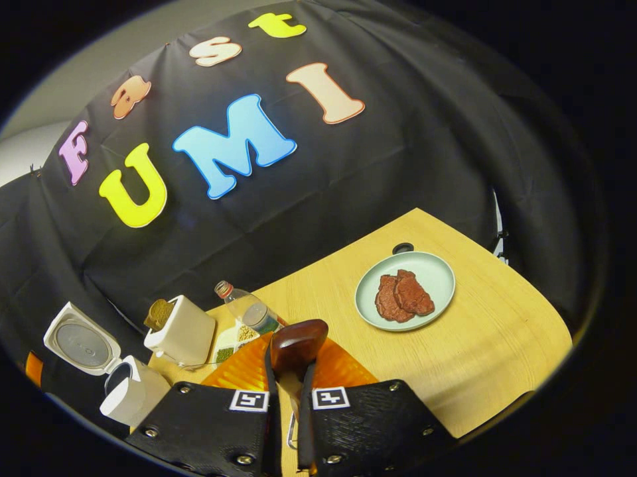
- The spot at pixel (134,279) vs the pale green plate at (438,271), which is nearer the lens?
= pale green plate at (438,271)
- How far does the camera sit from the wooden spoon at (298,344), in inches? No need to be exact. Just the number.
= 3
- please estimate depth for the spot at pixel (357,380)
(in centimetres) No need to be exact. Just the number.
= 8
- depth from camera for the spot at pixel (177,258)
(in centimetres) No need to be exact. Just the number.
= 69
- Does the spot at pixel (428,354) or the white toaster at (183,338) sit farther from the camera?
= white toaster at (183,338)
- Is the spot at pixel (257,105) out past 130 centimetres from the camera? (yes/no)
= No
